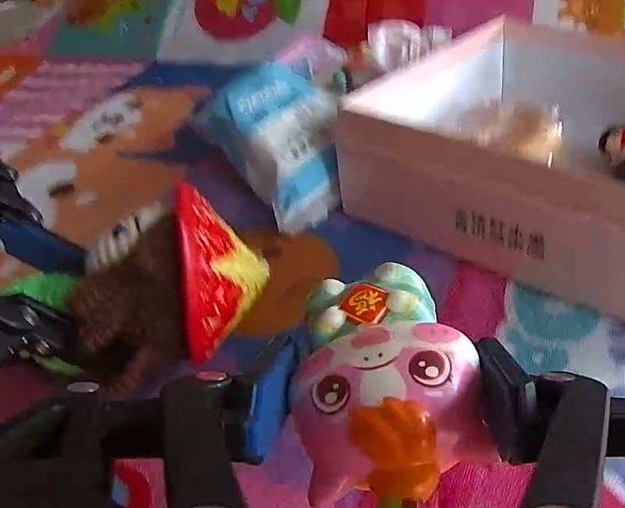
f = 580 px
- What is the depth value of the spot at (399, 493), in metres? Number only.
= 0.103
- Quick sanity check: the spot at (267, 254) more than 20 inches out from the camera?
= No
